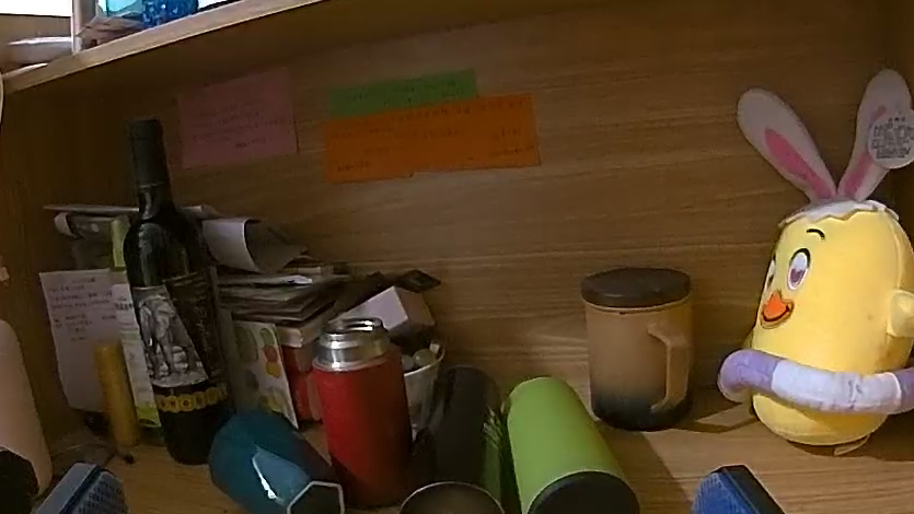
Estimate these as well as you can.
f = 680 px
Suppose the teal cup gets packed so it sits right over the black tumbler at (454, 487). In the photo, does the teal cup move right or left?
right

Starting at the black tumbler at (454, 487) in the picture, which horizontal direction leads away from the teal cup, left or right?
right

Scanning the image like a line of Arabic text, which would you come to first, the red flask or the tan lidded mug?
the tan lidded mug

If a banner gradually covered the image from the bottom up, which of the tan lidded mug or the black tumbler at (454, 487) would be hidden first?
the black tumbler

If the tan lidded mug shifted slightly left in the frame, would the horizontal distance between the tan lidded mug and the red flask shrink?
yes

